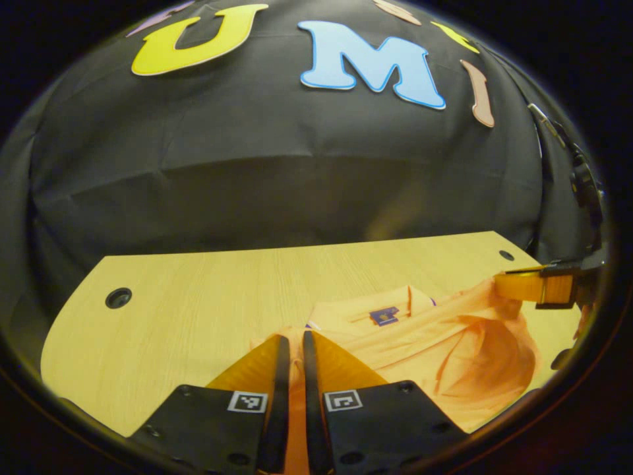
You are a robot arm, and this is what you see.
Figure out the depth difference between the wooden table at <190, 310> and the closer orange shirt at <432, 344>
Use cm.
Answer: 4.6 cm.
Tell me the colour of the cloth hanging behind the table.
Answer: The cloth behind the table is black.
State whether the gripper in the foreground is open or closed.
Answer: Nearly closed, gripping fabric.
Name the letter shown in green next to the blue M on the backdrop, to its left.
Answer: It's a U, but it's yellow.
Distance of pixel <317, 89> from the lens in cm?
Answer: 29.7 cm.
